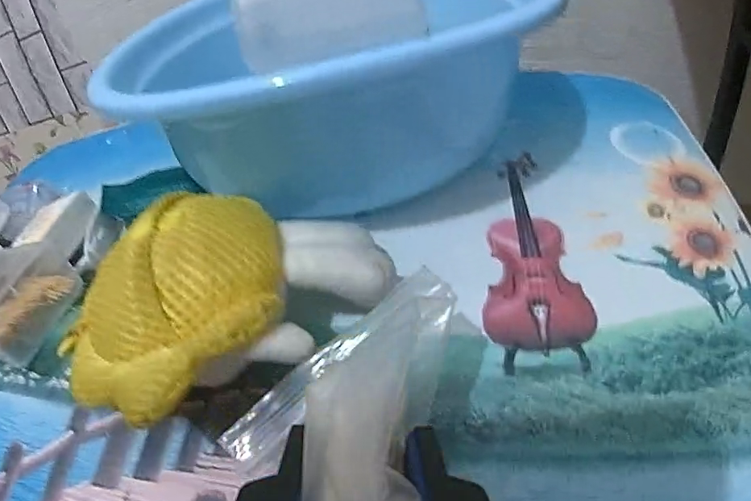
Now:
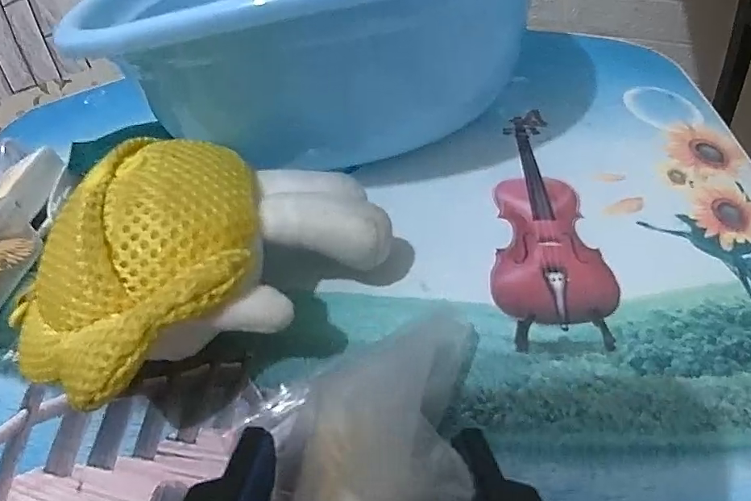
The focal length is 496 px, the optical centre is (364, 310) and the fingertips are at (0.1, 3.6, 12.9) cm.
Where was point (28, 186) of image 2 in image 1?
[65, 227]
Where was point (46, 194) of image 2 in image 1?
[81, 234]
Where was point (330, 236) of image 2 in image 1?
[343, 280]
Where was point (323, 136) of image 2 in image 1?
[335, 187]
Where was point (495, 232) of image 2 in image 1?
[487, 270]
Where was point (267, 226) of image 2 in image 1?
[289, 273]
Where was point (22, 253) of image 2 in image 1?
[62, 290]
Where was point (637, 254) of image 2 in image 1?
[615, 285]
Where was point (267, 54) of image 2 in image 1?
[286, 121]
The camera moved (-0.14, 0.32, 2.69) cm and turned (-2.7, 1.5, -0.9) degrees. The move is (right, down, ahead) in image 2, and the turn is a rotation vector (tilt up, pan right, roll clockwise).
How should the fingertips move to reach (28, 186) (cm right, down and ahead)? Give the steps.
In image 1: (65, 227)
Lens distortion: too large to triangulate
Depth by eye ≈ 20.9 cm
Right of the camera ≈ -17.5 cm
Down from the camera ≈ -6.4 cm
From the fingertips = (right, down, depth) - fingertips = (-17.5, -6.4, 20.9) - (0.1, 3.6, 12.9) = (-17.6, -10.0, 8.0) cm
Between the fingers? no
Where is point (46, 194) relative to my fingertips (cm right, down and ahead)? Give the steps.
In image 1: (81, 234)
Lens distortion: too large to triangulate
Depth by eye ≈ 21.9 cm
Right of the camera ≈ -16.9 cm
Down from the camera ≈ -6.2 cm
From the fingertips = (right, down, depth) - fingertips = (-16.9, -6.2, 21.9) - (0.1, 3.6, 12.9) = (-17.0, -9.8, 9.0) cm
Between the fingers? no
